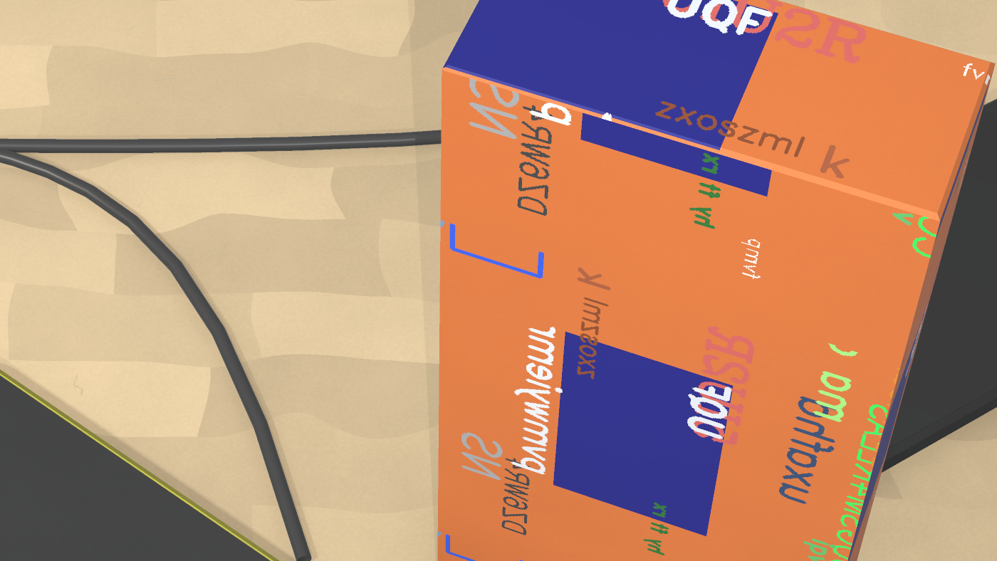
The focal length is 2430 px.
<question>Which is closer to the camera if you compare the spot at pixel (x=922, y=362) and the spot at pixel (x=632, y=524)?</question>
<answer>The spot at pixel (x=632, y=524) is nearer.</answer>
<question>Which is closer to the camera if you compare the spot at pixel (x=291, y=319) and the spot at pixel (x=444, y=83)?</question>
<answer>The spot at pixel (x=444, y=83) is nearer.</answer>
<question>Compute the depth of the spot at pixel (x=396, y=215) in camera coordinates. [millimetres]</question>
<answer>The spot at pixel (x=396, y=215) sits about 620 mm away.</answer>
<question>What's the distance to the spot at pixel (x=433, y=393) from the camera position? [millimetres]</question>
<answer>Its depth is about 588 mm.</answer>
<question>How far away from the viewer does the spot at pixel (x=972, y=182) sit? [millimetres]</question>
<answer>Depth: 621 mm.</answer>
